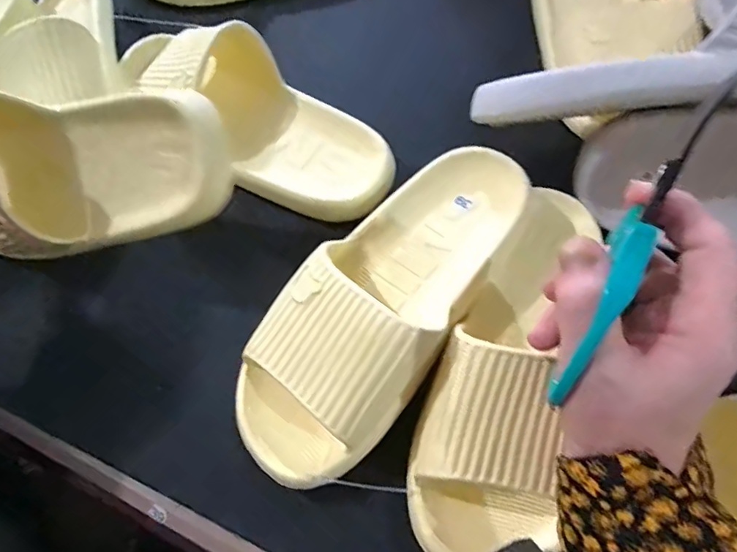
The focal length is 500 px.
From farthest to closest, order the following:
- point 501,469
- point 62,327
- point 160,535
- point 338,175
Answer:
point 338,175 → point 62,327 → point 160,535 → point 501,469

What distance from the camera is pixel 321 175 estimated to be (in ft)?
1.27

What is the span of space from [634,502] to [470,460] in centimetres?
7.7

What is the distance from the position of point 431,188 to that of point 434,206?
0.01 m

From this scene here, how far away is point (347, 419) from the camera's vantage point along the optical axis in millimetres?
264

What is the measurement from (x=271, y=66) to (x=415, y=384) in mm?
273

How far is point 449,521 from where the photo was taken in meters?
0.27

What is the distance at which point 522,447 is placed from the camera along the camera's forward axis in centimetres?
26.3

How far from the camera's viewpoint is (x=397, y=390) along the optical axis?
10.79 inches

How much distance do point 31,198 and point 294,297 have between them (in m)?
0.24

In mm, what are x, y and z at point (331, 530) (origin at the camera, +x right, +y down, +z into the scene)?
(-22, 149, 288)

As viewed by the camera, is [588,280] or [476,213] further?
[476,213]

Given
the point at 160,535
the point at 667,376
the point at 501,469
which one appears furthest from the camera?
the point at 160,535

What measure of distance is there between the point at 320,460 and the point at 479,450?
88 millimetres

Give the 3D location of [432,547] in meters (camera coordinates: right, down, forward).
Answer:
(0.034, 0.146, 0.266)

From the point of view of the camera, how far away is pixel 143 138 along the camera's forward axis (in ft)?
0.96

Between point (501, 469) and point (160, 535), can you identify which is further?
point (160, 535)

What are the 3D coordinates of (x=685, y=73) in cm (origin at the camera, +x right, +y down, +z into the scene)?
(16.9, -10.8, 28.6)

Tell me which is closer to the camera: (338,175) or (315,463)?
(315,463)

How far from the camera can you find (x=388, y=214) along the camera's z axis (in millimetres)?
338

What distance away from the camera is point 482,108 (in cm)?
34.5

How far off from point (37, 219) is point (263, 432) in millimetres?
268

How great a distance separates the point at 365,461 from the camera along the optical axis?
29.2 centimetres
